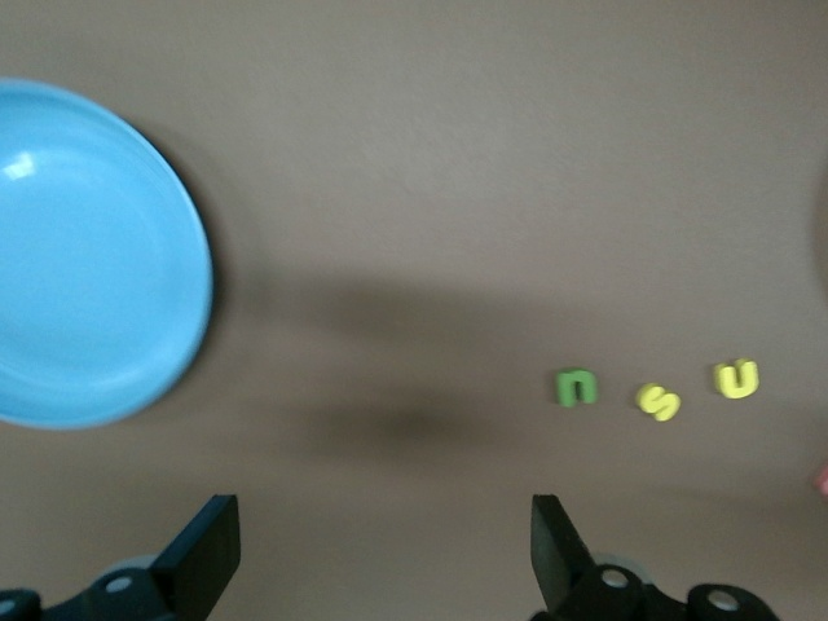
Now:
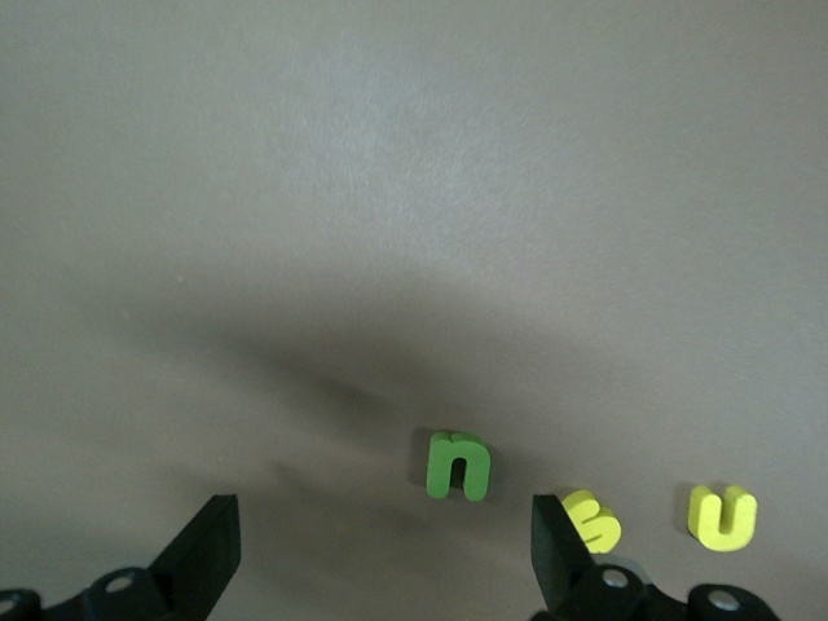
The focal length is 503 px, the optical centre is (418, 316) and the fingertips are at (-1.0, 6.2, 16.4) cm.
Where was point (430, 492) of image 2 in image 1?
[562, 404]
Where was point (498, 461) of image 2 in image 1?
[601, 378]
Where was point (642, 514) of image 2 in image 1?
[689, 387]
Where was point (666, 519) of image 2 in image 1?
[703, 387]
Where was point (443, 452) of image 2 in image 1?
[565, 380]
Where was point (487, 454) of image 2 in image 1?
[593, 376]
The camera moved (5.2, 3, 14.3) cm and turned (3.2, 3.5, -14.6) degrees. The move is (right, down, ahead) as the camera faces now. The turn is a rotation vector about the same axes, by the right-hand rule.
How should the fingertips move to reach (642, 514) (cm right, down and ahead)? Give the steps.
In image 1: (689, 387)
Lens distortion: small
Corrected for the turn = (689, 387) rotated by (-3.2, -3.5, 14.6) degrees = (625, 475)
Shift in y = 475 - 514 = -39 px
Pixels from centre = 475 - 316 = 159 px
Depth = (focal length * move down - pixels from centre * move ahead) / shift = (503 * 3 - 159 * 14.3) / (-39) = (1509 - 2273.7) / (-39) = -764.7 / (-39) = 19.6 cm
Right of the camera ≈ 8.8 cm
Down from the camera ≈ 7.8 cm
From the fingertips = (right, down, depth) - fingertips = (8.8, 7.8, 19.6) - (-1.0, 6.2, 16.4) = (9.8, 1.6, 3.2) cm
Between the fingers? no
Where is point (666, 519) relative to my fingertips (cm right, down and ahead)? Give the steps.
In image 1: (703, 387)
Lens distortion: small
Corrected for the turn = (703, 387) rotated by (-3.2, -3.5, 14.6) degrees = (638, 478)
Shift in y = 478 - 519 = -41 px
Pixels from centre = 478 - 316 = 162 px
Depth = (focal length * move down - pixels from centre * move ahead) / shift = (503 * 3 - 162 * 14.3) / (-41) = (1509 - 2316.6) / (-41) = -807.6 / (-41) = 19.7 cm
Right of the camera ≈ 9.8 cm
Down from the camera ≈ 8.1 cm
From the fingertips = (right, down, depth) - fingertips = (9.8, 8.1, 19.7) - (-1.0, 6.2, 16.4) = (10.8, 1.9, 3.3) cm
Between the fingers? no
